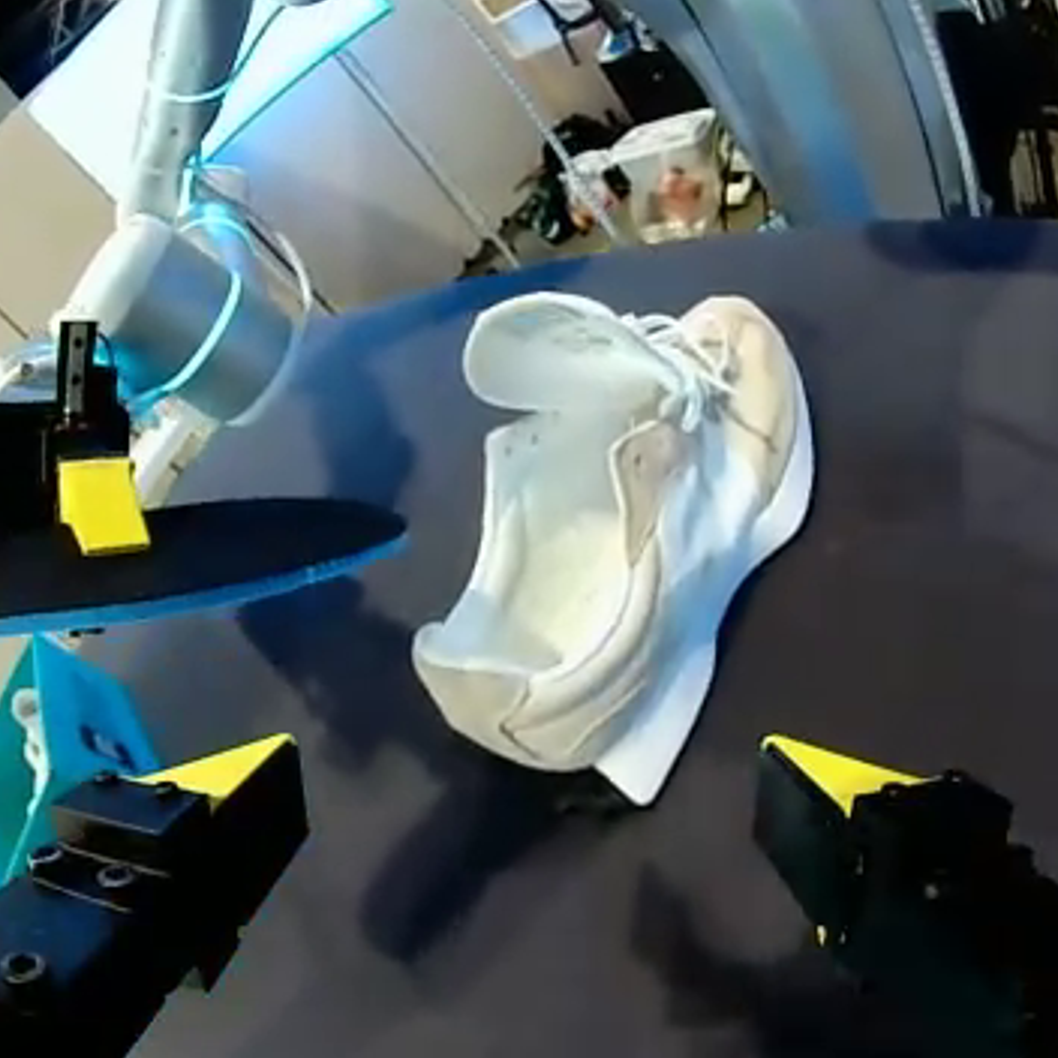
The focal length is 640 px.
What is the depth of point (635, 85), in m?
2.167
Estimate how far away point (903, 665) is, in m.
0.235
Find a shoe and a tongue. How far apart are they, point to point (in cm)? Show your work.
Shoe: pixel (647, 479), depth ~ 24.1 cm
Tongue: pixel (542, 350), depth ~ 26.1 cm
Gap across the image ~ 6.8 cm
Depth gap = 26.1 - 24.1 = 2.0 cm
Total distance = sqrt(gap across the image**2 + depth gap**2) = sqrt(6.8**2 + 2.0**2) = 7.1 cm
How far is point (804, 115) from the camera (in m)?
0.588
